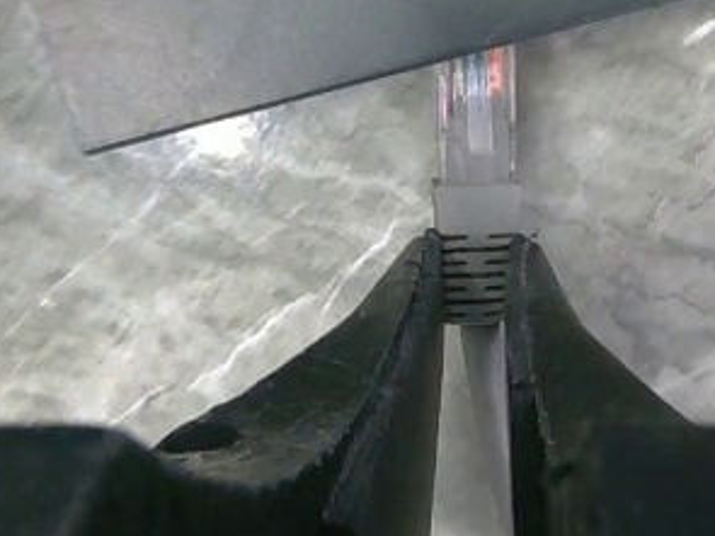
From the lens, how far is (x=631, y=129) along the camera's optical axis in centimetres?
15.3

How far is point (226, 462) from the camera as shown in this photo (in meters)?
0.07

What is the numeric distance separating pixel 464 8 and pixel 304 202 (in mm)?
50

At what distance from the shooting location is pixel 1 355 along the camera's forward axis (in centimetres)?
17.7

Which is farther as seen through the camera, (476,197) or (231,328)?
(231,328)

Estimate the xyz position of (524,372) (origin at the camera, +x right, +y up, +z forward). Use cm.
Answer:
(1.6, -1.0, 9.2)

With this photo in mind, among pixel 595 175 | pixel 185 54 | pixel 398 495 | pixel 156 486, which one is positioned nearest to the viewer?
pixel 156 486

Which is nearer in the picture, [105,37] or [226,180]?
[105,37]

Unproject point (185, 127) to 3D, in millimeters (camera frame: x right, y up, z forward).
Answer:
(-23, 20, 136)

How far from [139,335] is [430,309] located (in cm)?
6.9

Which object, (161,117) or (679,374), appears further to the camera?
(679,374)

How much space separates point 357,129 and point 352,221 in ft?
0.05

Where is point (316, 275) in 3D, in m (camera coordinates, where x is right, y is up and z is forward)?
(-0.007, -0.001, 0.166)

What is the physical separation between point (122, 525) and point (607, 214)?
5.07 inches

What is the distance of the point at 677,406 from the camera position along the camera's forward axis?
0.548 feet

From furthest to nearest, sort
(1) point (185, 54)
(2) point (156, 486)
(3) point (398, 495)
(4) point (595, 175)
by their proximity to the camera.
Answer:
(4) point (595, 175) → (1) point (185, 54) → (3) point (398, 495) → (2) point (156, 486)

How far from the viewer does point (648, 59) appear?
0.489ft

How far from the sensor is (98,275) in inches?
6.71

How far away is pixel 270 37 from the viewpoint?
0.423ft

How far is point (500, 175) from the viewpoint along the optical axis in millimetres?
139

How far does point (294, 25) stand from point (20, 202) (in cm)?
6.5

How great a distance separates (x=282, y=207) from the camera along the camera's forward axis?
0.16 metres

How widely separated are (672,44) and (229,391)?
0.316ft
